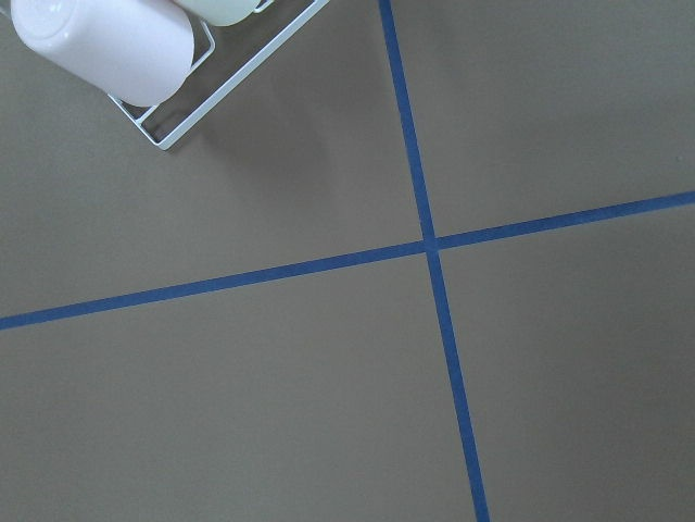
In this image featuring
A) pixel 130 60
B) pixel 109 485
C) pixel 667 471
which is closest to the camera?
pixel 130 60

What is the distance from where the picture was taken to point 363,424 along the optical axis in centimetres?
39.8

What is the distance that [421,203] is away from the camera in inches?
15.94

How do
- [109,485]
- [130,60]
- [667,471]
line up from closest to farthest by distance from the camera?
1. [130,60]
2. [667,471]
3. [109,485]

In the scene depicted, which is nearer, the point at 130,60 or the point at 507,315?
the point at 130,60

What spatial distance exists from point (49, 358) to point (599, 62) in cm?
50.8

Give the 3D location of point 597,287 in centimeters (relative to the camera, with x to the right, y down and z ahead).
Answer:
(19.4, 1.8, 39.3)

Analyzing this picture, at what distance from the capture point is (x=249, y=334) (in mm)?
408

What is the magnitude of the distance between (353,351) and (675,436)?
25.4cm

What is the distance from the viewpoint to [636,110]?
398 millimetres

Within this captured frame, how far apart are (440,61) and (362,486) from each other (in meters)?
0.345

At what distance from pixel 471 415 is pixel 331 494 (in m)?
0.126

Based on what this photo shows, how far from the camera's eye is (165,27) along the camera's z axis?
12.16 inches

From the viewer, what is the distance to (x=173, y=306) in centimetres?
41.3

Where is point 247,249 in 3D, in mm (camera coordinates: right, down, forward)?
(-82, -12, 412)

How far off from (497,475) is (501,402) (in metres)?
0.056

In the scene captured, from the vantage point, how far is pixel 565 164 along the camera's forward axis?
0.399 meters

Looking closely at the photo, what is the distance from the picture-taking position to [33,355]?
16.45 inches

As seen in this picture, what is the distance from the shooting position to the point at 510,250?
1.308 feet

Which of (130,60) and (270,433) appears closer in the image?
(130,60)

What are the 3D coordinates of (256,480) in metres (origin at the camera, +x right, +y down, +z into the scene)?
(-0.072, 0.171, 0.401)
